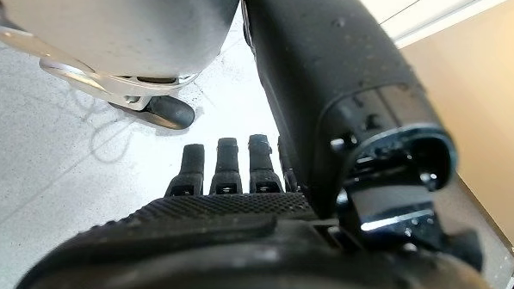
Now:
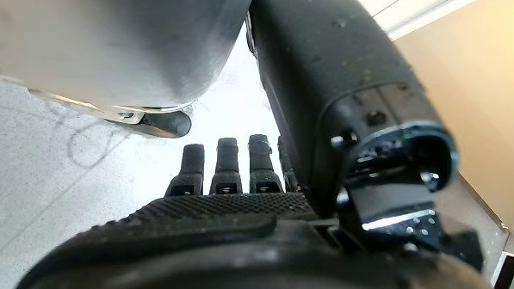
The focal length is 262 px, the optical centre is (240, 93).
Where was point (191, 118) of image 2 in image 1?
[195, 110]
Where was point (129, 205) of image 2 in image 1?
[128, 192]
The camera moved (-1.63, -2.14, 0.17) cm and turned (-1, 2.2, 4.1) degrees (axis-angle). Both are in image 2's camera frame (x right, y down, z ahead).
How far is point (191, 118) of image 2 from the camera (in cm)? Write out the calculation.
Same point in image 1: (195, 110)
Lens distortion: small
Corrected for the turn = (195, 110) rotated by (1, -2.2, -4.1) degrees = (186, 109)
Shift in y = 109 - 118 = -9 px, too small to triangulate
Estimated depth ≈ 72.9 cm
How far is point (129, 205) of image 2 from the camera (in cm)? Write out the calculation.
Same point in image 1: (128, 192)
Lens distortion: small
Corrected for the turn = (128, 192) rotated by (1, -2.2, -4.1) degrees = (124, 197)
Shift in y = 197 - 205 = -8 px, too small to triangulate
Estimated depth ≈ 64.8 cm
